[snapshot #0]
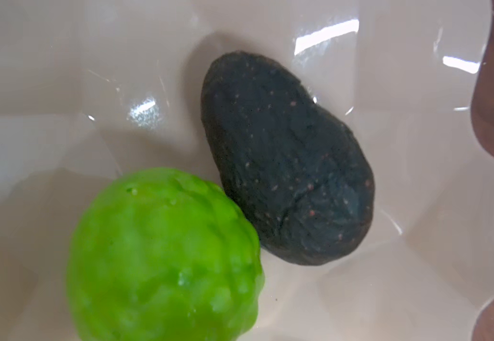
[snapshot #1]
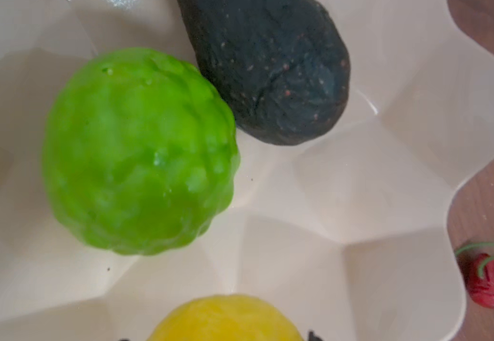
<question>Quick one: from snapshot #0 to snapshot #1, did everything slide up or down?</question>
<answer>up</answer>
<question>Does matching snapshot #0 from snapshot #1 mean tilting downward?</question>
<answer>no</answer>
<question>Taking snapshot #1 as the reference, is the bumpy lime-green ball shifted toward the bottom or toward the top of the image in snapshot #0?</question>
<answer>toward the bottom</answer>
